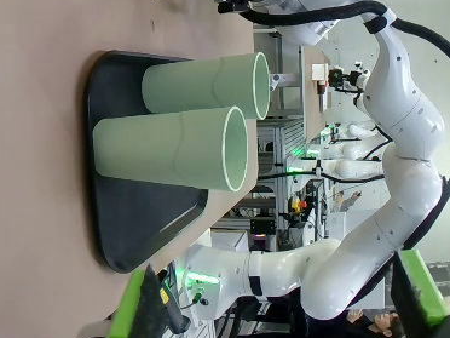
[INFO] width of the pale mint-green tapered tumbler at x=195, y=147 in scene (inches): 3
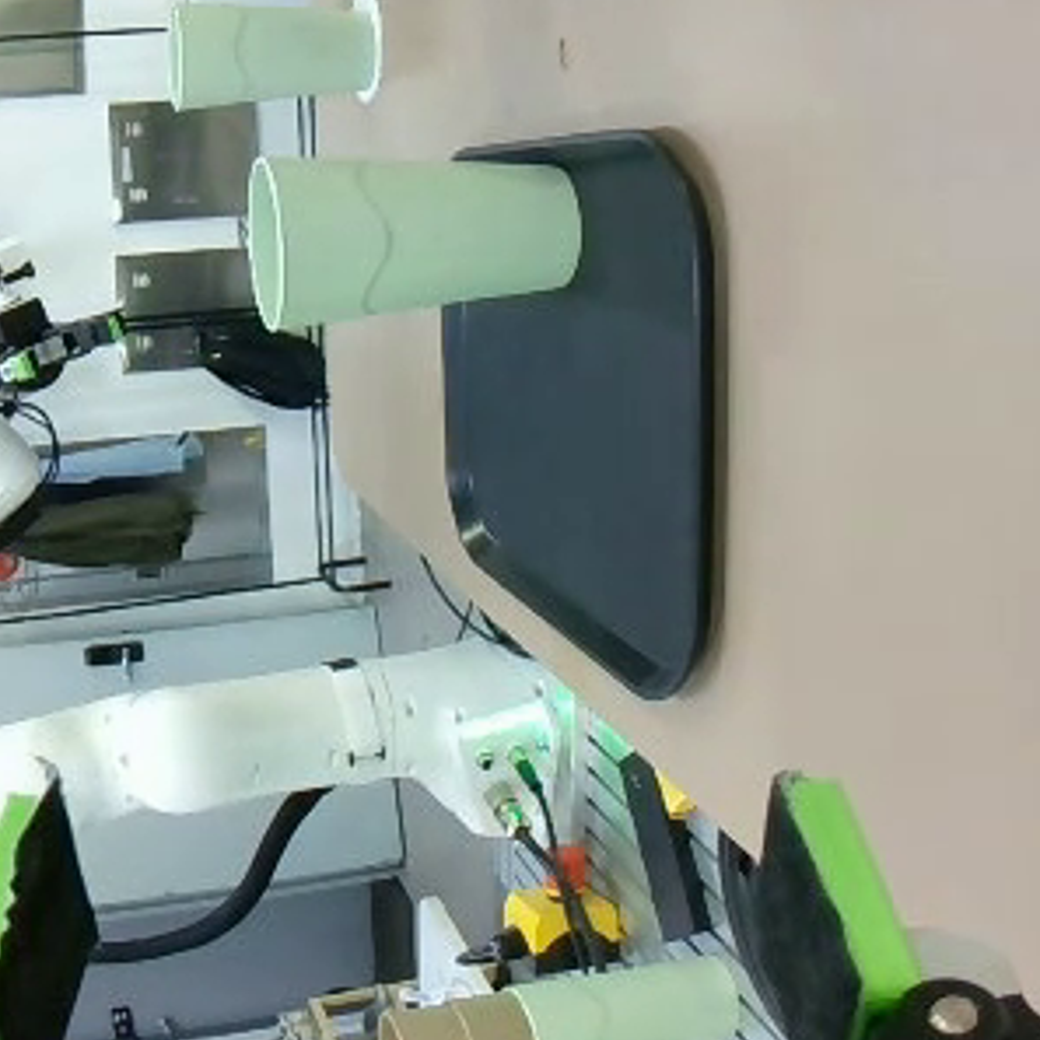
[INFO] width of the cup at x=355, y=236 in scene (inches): 3
